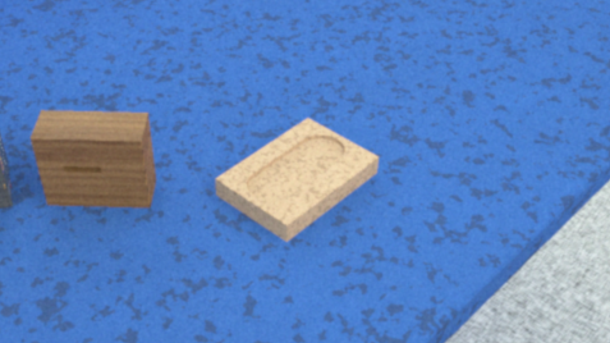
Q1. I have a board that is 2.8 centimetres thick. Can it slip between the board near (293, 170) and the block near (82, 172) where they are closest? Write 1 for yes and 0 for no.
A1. 1

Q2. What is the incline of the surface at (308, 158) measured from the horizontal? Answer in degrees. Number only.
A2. 0

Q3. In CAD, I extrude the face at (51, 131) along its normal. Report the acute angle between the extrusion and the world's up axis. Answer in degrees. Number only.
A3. 0

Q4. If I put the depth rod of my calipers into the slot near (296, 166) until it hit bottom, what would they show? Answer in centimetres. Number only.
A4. 0.4

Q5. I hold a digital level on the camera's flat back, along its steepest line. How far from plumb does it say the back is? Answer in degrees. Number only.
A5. 40

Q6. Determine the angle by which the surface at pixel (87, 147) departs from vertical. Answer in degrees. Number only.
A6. 0

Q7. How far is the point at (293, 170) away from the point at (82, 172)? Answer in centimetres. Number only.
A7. 16.1

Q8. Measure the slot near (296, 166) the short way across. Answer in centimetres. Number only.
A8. 3.7

